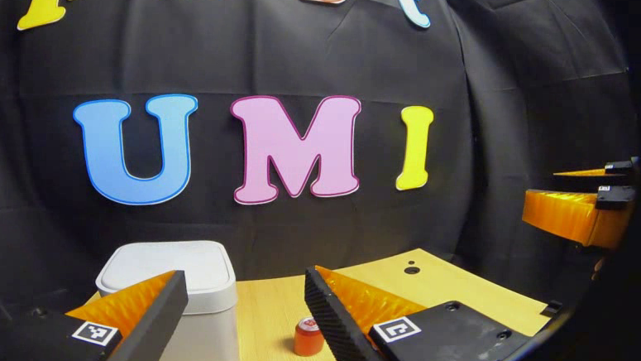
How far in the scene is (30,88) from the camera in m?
0.339

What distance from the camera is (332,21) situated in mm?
664

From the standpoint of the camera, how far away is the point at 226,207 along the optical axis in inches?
26.23

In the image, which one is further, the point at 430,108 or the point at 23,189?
the point at 430,108

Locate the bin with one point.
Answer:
[191,305]

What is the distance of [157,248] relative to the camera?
427 millimetres

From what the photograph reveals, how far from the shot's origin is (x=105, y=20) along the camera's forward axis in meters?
0.398

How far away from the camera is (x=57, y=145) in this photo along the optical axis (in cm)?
42.5

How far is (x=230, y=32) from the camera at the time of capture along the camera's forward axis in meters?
0.558

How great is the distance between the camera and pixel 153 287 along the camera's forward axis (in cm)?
11.1

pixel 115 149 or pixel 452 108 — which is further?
pixel 452 108

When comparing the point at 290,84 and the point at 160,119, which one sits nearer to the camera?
the point at 160,119

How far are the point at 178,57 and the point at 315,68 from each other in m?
0.371

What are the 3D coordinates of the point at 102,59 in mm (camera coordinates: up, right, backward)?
(344, -532, -429)

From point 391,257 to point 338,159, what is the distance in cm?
50.6

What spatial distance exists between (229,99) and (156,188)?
321mm

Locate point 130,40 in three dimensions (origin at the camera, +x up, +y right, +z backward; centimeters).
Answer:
(40.3, -46.3, -45.1)

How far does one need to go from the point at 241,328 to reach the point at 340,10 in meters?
1.051
